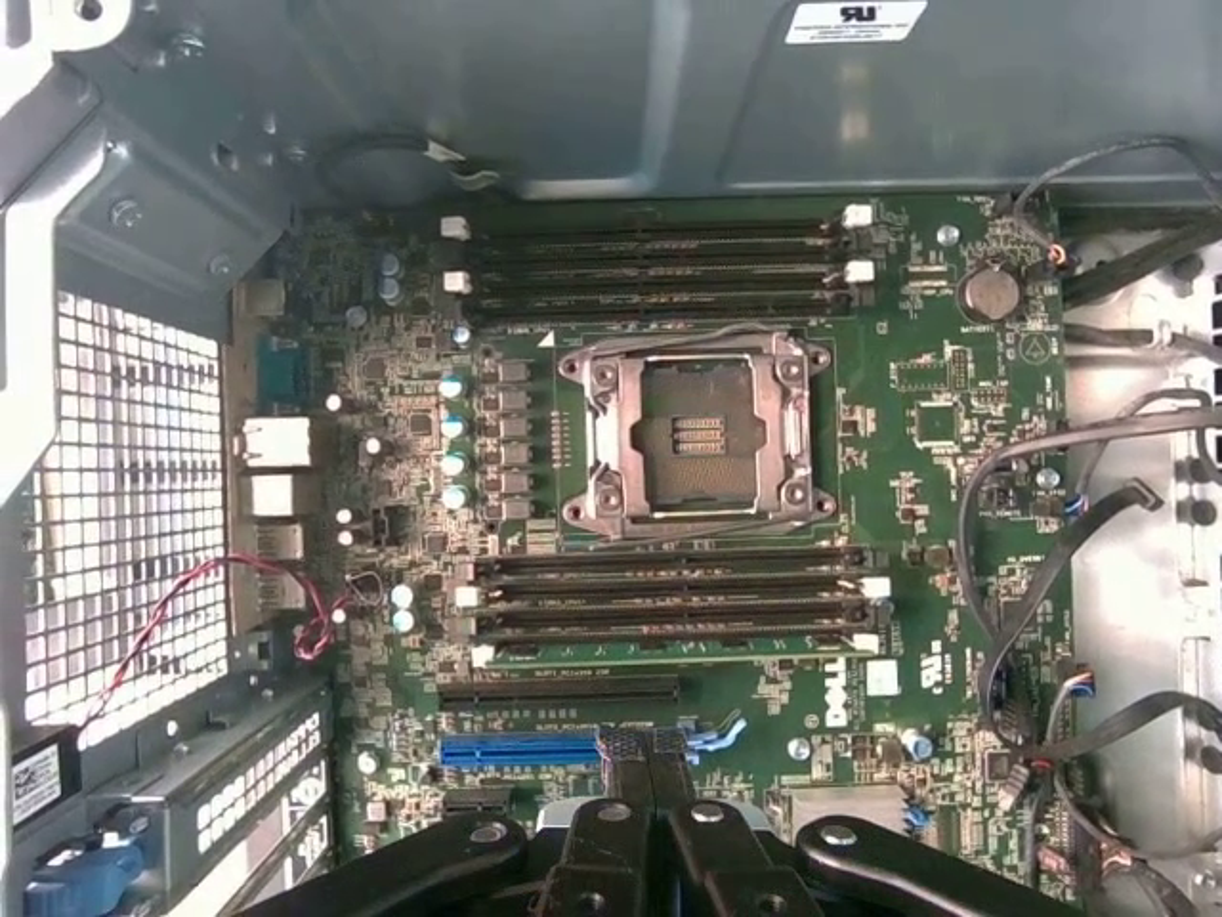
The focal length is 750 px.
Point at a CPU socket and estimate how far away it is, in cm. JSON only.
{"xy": [697, 438], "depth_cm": 28.7}
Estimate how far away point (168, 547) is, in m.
0.221
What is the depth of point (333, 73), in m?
0.200
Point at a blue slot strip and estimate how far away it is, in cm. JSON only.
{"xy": [527, 747], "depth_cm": 28.1}
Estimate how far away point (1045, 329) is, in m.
0.291
